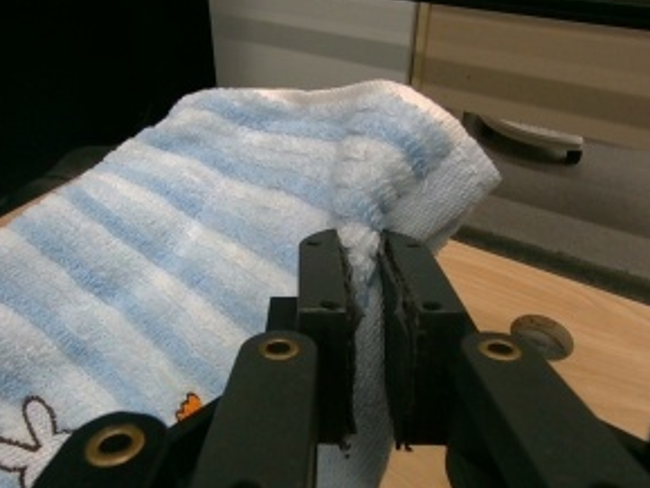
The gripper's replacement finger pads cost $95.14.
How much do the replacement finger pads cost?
$95.14
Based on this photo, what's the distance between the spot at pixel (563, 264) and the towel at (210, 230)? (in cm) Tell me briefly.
Straight line: 138.9 cm.
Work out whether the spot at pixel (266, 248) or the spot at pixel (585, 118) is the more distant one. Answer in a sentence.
The spot at pixel (585, 118), it's more distant.
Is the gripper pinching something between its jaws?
Yes, it's pinching the edge of a striped towel.
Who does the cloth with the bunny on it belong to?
Can't tell from the photo.
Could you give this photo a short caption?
Robot gripper holding a blue-and-white striped towel
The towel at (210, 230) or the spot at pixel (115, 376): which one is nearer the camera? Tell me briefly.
the spot at pixel (115, 376)
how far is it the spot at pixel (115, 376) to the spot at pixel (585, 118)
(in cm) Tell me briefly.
138.3 cm
